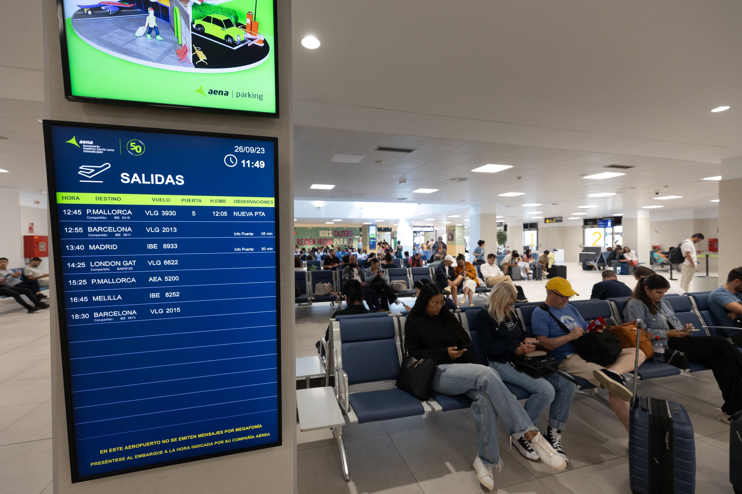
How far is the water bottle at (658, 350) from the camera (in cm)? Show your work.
Opposite edges: (656, 336), (660, 362)
Physical size ≈ 26.7 cm
Apparent size = √((660 − 656)² + (362 − 336)²) = 26 px
Focal length ≈ 340 px
Distance from the camera = focal length × physical size / apparent size = 340 × 26.7 / 26 = 349.2 cm
